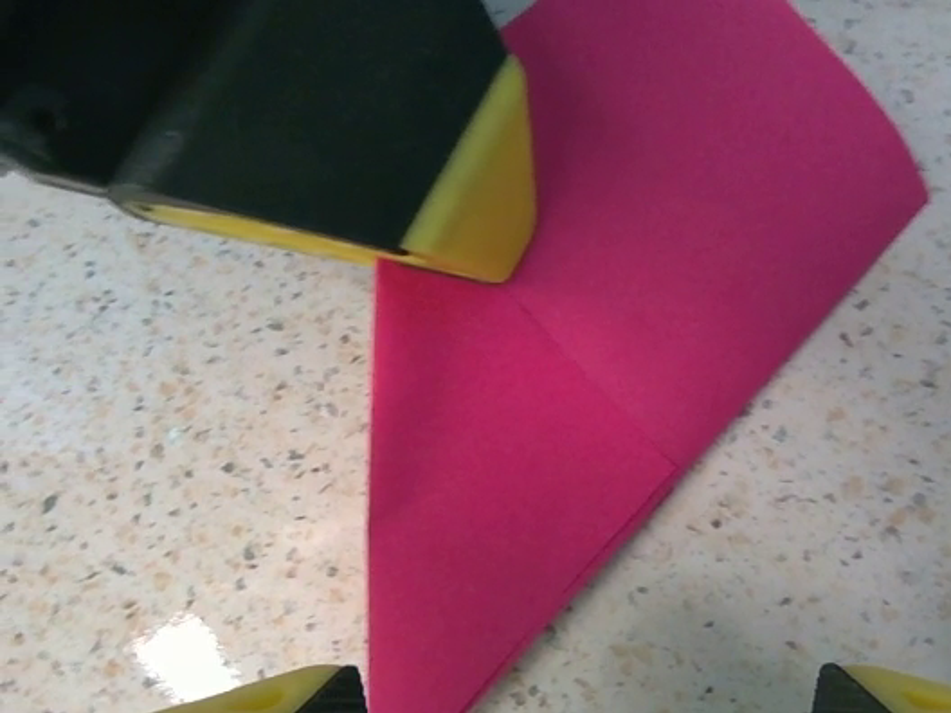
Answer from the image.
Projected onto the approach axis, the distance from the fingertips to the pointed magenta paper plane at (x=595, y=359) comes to 9.1 cm.
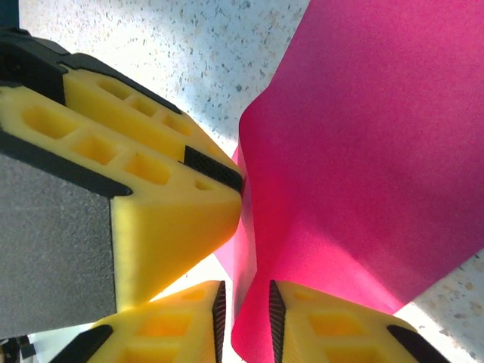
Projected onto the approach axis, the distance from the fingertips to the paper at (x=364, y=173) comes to 2.6 cm.
